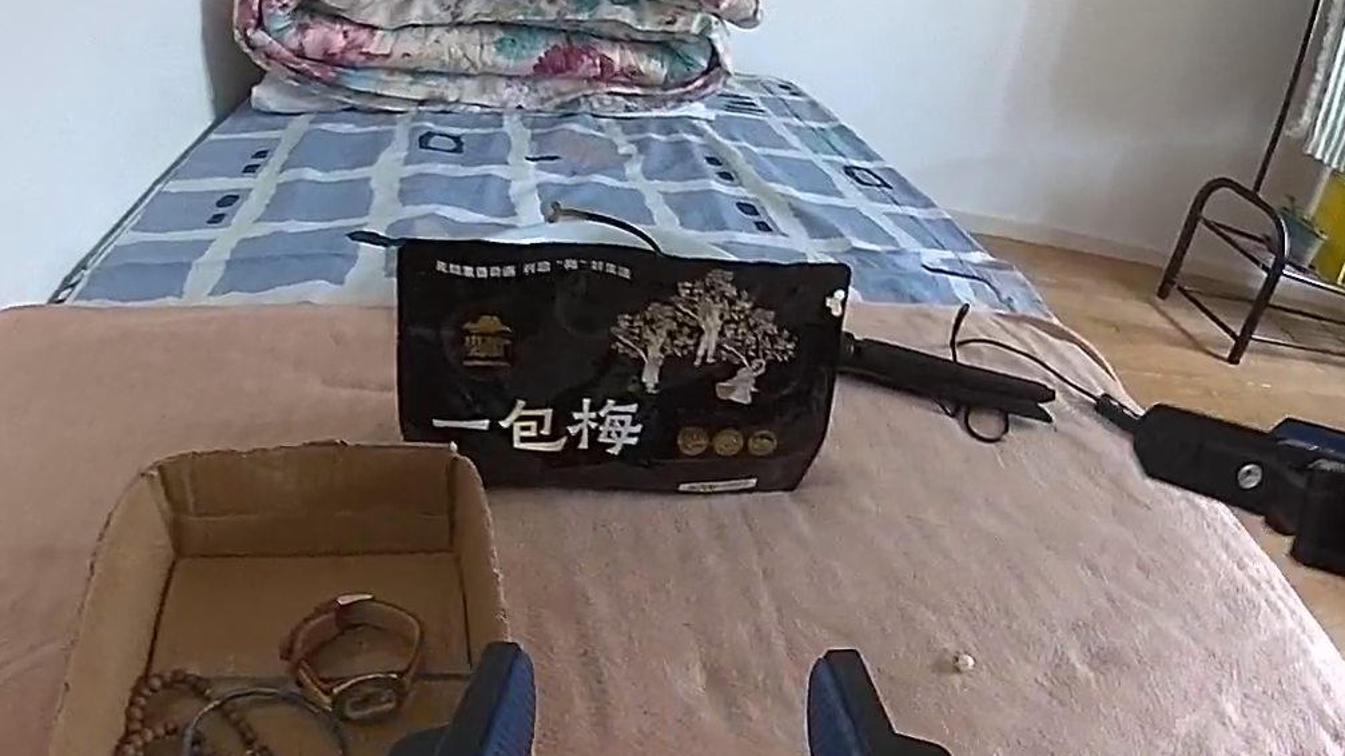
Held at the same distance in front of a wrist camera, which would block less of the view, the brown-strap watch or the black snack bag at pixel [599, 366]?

the brown-strap watch

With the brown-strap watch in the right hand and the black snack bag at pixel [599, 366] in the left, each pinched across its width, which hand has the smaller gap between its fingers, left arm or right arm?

right arm

